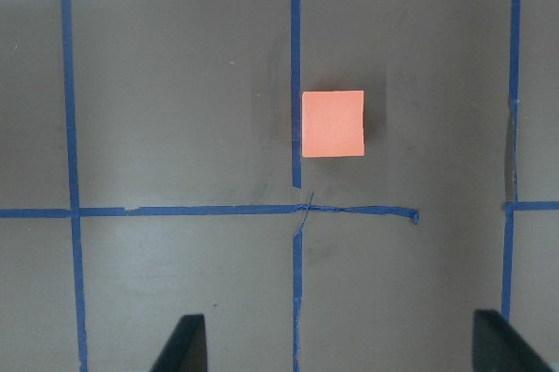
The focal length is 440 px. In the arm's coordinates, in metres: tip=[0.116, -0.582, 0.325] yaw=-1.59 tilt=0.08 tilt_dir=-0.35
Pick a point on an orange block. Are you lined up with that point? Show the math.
Orange block: at (332, 113)
Where the gripper would land: (310, 208)
Offset right in the picture ~ 0.021 m
Offset up in the picture ~ 0.099 m
Picture right, in the arm's axes = (cos(yaw), sin(yaw)) = (cos(-1.59), sin(-1.59)) = (-0.019, -1.000)
Picture up, in the arm's axes = (-sin(yaw), cos(yaw)) = (1.000, -0.019)
Move = offset right * picture right + offset up * picture up = 0.021 * (-0.019, -1.000) + 0.099 * (1.000, -0.019) = (0.099, -0.023) m
New position = tip + move = (0.116, -0.582) + (0.099, -0.023) = (0.215, -0.605) m
Length of the move = sqrt(0.099**2 + (-0.023)**2) = 0.102 m
Lined up (within 0.02 m)? 0.102 >= 0.02, so no
